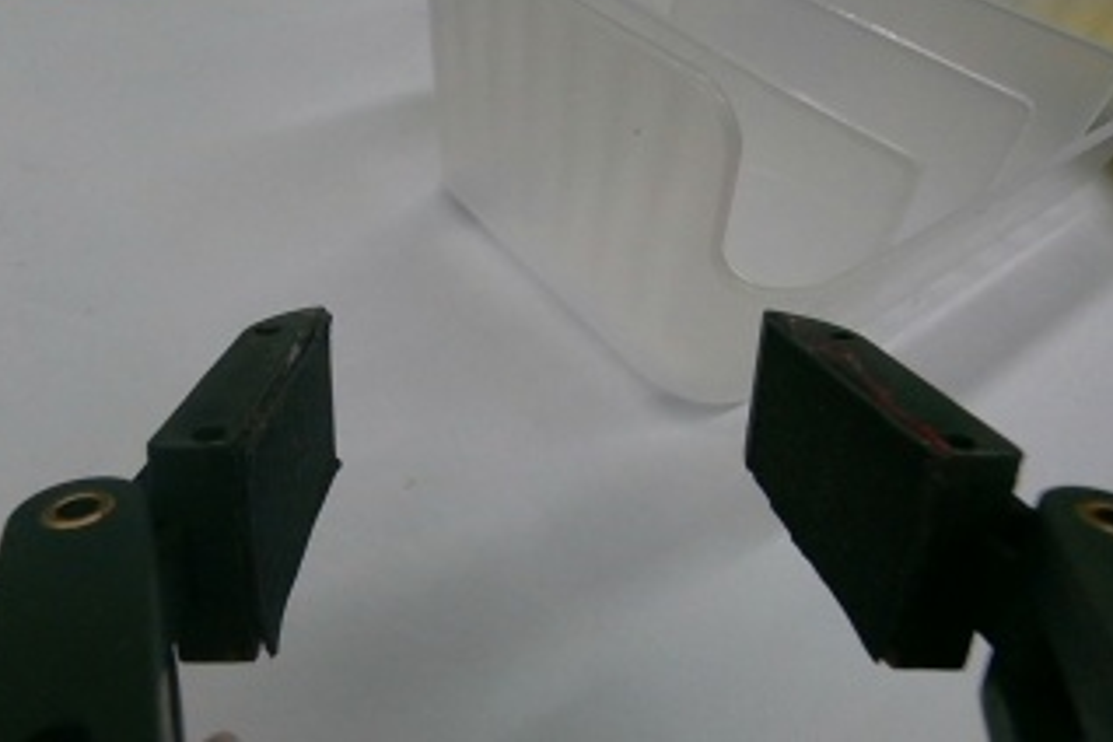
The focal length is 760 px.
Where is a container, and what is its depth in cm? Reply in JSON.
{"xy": [775, 96], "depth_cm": 19.6}
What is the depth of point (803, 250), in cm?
21.2
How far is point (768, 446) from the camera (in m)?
0.097
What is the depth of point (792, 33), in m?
0.241
